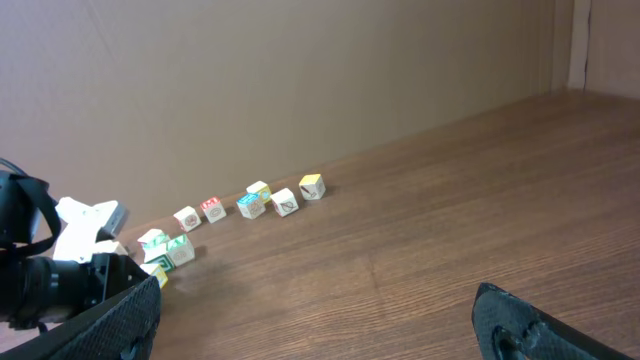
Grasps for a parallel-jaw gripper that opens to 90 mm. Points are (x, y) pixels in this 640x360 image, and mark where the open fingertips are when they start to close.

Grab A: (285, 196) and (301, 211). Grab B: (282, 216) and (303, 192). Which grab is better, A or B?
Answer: A

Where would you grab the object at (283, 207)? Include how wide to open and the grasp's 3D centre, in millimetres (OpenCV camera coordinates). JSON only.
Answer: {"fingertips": [[266, 212], [306, 202]], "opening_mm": 67, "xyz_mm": [-48, 44, 518]}

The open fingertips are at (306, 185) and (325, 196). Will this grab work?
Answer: Yes

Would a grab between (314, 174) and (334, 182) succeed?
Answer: No

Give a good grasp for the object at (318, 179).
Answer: [[297, 189], [332, 193]]

